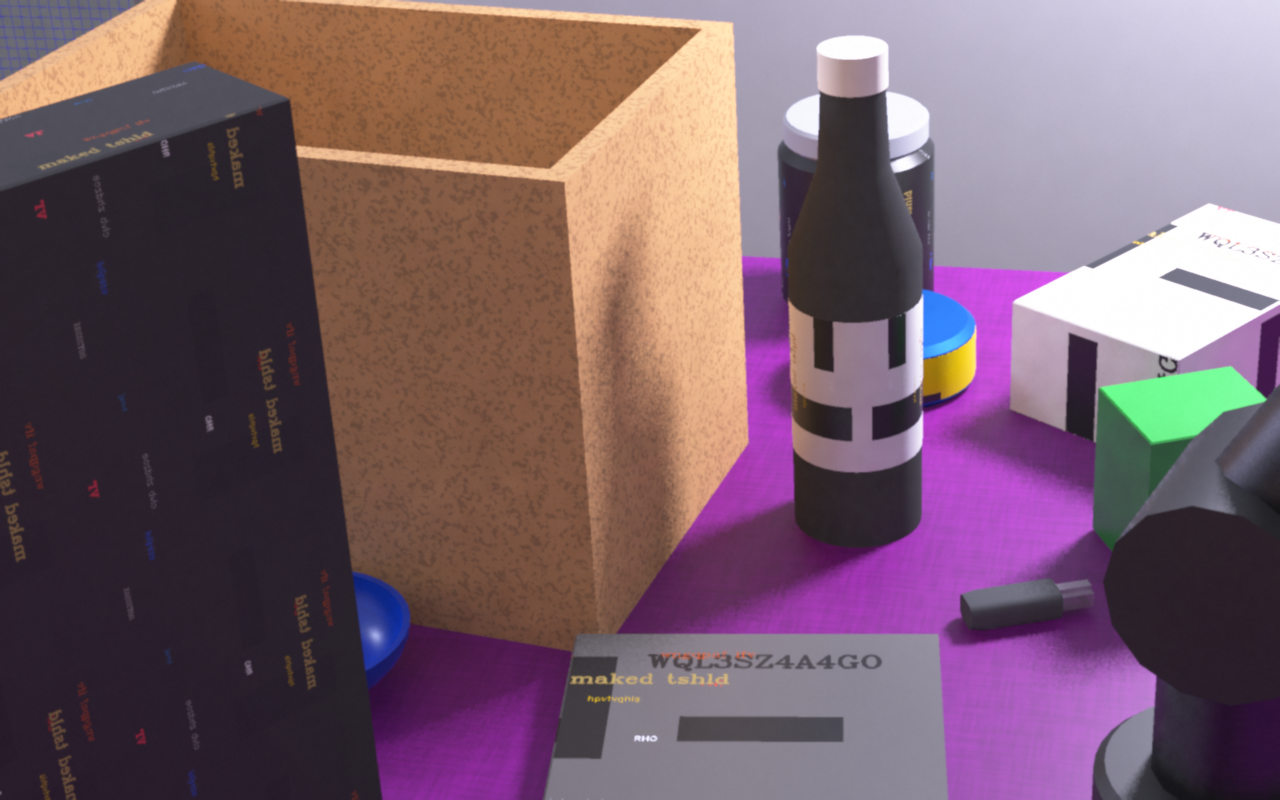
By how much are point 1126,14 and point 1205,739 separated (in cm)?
81.7

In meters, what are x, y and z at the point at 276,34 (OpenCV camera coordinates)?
(-0.180, -0.181, 1.122)

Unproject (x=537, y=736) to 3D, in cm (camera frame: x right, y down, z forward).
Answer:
(-4.2, 13.8, 92.8)

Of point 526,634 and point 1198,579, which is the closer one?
point 1198,579

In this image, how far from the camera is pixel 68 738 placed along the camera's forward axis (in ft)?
2.367

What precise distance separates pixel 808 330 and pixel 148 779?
384 millimetres

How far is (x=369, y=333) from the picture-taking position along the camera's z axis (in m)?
0.945

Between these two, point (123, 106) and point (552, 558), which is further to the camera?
point (552, 558)

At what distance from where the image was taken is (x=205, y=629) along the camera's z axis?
74.5 centimetres

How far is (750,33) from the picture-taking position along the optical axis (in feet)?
5.178

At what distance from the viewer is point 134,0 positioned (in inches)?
95.40

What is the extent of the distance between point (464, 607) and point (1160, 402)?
32.0 centimetres

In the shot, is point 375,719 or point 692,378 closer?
point 375,719

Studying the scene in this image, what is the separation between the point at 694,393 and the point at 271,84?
274mm

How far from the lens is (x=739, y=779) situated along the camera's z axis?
0.869 m

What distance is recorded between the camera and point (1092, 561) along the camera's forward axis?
1024 mm

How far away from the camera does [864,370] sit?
100.4cm
